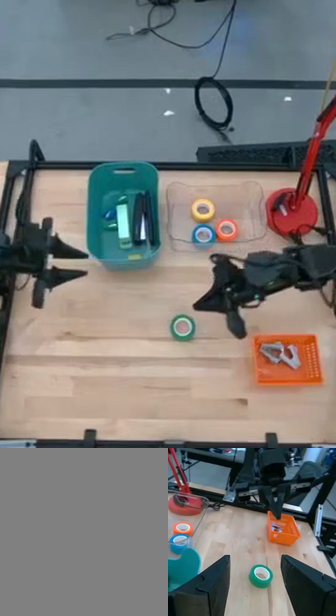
lateral correction for the green tape roll near (261, 576)	right
axial distance tip to the green tape roll near (261, 576)	24.5 centimeters
